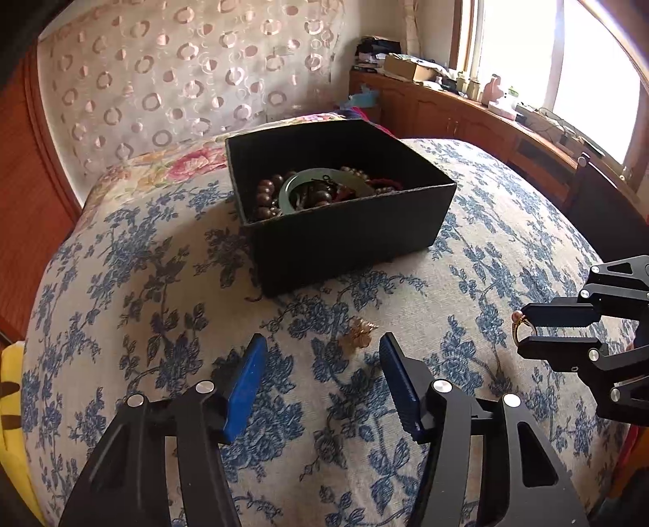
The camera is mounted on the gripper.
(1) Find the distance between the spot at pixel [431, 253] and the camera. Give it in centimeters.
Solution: 17.3 cm.
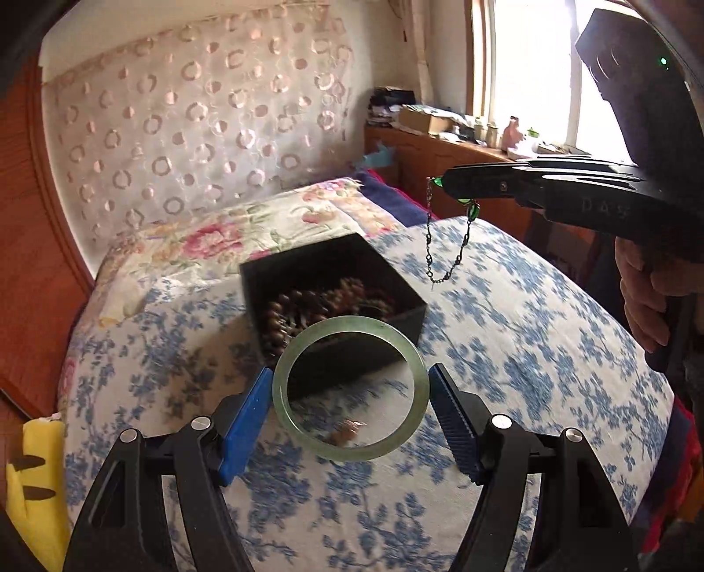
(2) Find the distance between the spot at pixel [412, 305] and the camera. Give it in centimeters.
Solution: 21.6 cm.
